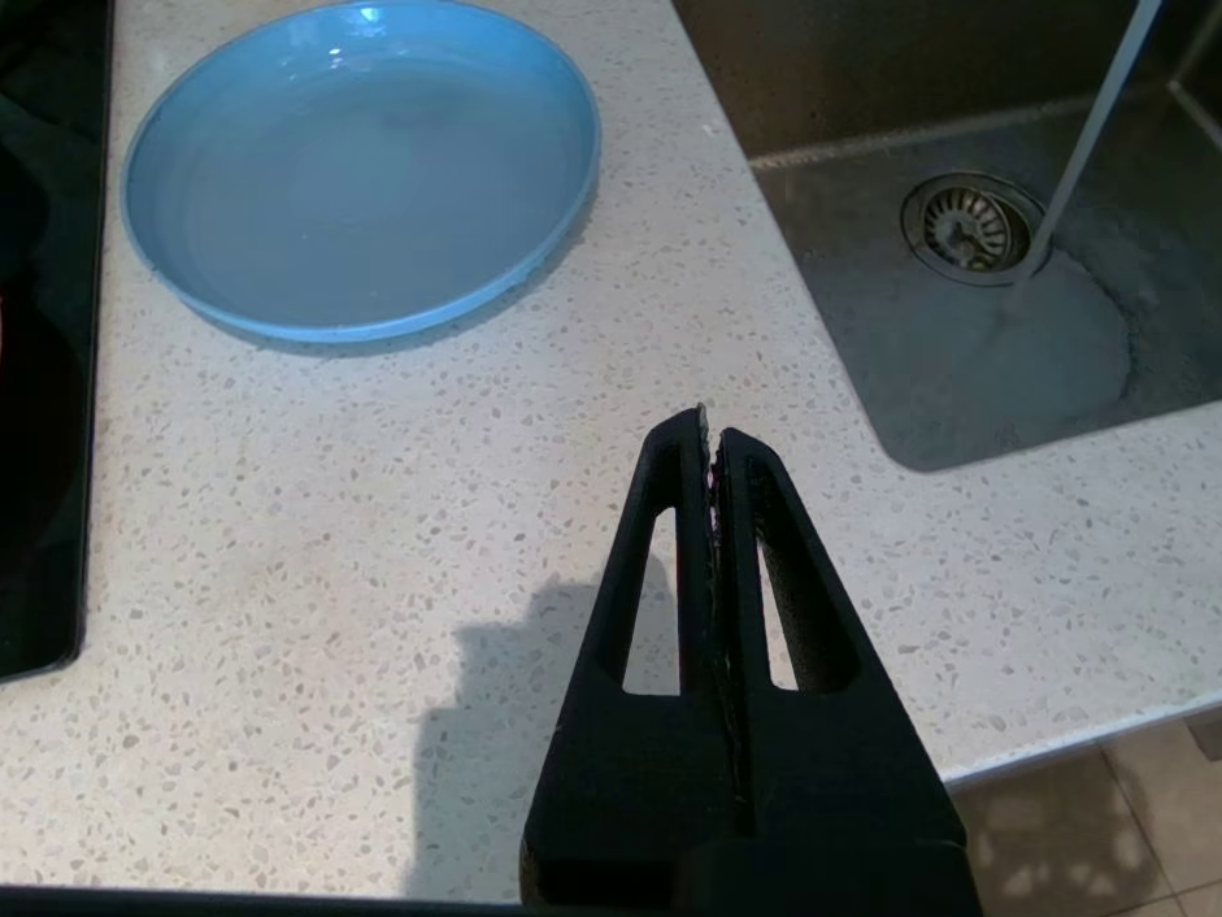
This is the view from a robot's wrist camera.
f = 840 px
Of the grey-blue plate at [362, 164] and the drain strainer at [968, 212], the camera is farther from the drain strainer.
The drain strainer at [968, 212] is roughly one hundred one millimetres across.
